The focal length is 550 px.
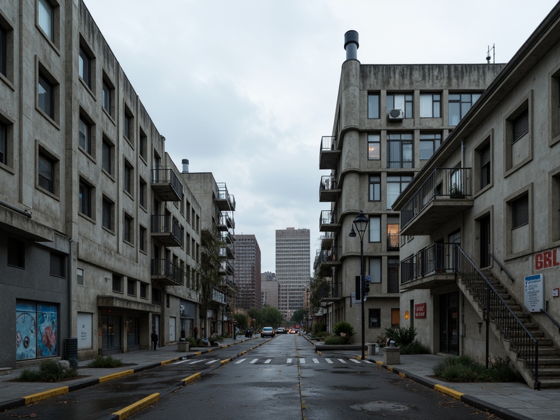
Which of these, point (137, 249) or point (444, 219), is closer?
point (444, 219)

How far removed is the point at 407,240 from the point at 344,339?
8456 mm

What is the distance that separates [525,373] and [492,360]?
4.63 metres

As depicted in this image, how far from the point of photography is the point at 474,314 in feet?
64.2

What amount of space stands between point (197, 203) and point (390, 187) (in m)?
22.5

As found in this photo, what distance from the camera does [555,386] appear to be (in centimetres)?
1214

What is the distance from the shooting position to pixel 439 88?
41512mm

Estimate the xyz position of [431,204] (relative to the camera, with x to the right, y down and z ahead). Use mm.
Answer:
(5723, -196, 20690)

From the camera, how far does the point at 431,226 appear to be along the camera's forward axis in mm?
25190

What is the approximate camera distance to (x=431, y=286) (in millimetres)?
23783

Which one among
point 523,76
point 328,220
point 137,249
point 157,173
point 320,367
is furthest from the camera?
point 328,220

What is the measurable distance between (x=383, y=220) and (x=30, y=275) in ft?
90.9

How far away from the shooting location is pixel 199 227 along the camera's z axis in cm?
5943

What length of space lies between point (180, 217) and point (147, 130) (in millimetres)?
11607

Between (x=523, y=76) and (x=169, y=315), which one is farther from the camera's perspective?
(x=169, y=315)

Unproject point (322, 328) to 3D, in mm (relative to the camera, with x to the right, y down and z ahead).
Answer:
(5282, 14517, 67842)

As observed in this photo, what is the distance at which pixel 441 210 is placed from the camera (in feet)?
70.5

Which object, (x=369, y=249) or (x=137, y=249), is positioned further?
(x=369, y=249)

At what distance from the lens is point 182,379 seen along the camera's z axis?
51.7 feet

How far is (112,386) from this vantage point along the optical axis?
569 inches

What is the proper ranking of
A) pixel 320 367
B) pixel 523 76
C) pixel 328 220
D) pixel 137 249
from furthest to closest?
pixel 328 220
pixel 137 249
pixel 320 367
pixel 523 76

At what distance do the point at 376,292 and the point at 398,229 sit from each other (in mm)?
5055

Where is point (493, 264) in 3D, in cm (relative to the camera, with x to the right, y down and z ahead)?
(718, 183, 1843)
